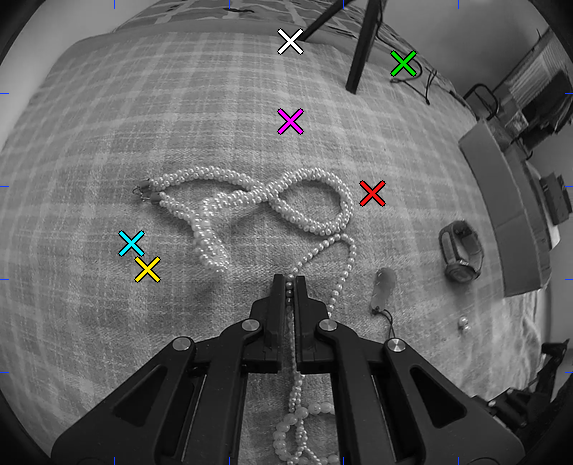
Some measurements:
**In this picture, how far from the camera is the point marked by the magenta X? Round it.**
roughly 7 in

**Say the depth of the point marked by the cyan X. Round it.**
roughly 4 in

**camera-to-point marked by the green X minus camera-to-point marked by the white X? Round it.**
roughly 4 in

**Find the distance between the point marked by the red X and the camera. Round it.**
roughly 6 in

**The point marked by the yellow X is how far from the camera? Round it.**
roughly 4 in

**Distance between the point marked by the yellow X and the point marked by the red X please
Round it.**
roughly 6 in

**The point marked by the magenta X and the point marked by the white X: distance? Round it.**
roughly 7 in

